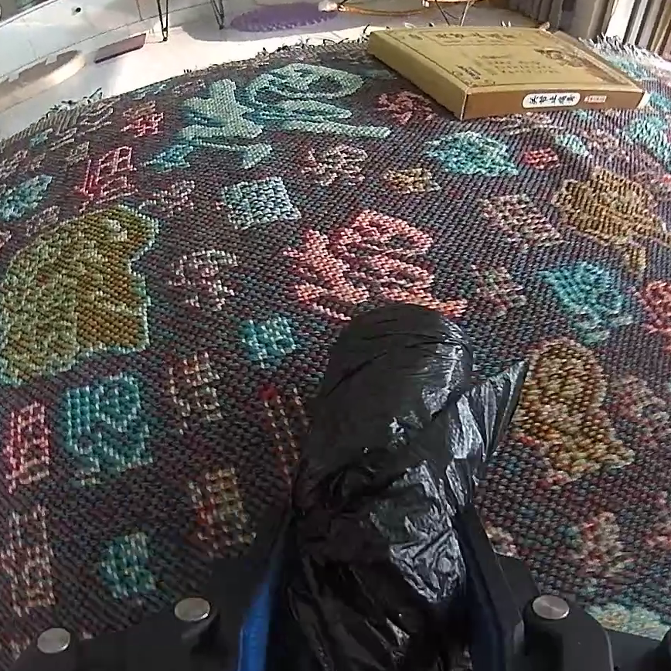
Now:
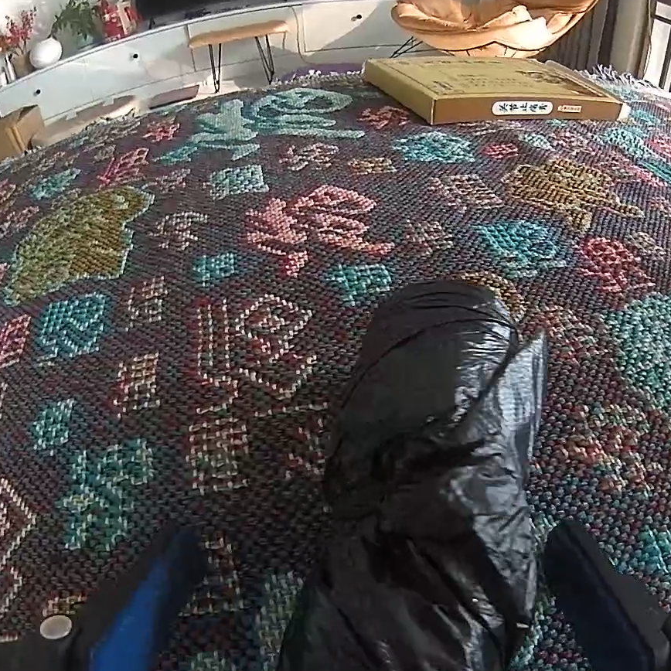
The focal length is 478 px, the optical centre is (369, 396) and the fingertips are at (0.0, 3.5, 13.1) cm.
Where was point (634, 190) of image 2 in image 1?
out of view
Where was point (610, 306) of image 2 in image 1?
out of view
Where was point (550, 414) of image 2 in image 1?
[638, 506]
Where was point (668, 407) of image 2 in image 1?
out of view
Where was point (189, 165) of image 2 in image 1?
[190, 175]
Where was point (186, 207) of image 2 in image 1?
[205, 241]
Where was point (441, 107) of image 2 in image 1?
[472, 102]
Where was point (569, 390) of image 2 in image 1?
[651, 478]
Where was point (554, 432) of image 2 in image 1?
[641, 523]
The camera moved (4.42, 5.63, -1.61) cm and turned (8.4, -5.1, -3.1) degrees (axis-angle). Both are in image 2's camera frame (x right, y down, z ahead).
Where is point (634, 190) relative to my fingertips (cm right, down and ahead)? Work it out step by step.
Same point in image 1: out of view, so can't triangulate
Estimated depth ≈ 23.1 cm
Right of the camera ≈ 15.6 cm
Down from the camera ≈ -12.1 cm
From the fingertips = (right, down, depth) - fingertips = (15.6, -12.1, 23.1) - (0.0, 3.5, 13.1) = (15.6, -15.6, 10.0) cm
Between the fingers? no
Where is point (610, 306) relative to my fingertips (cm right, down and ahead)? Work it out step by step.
Same point in image 1: out of view, so can't triangulate
Estimated depth ≈ 17.1 cm
Right of the camera ≈ 9.6 cm
Down from the camera ≈ -3.6 cm
From the fingertips = (right, down, depth) - fingertips = (9.6, -3.6, 17.1) - (0.0, 3.5, 13.1) = (9.6, -7.1, 4.0) cm
Between the fingers? no
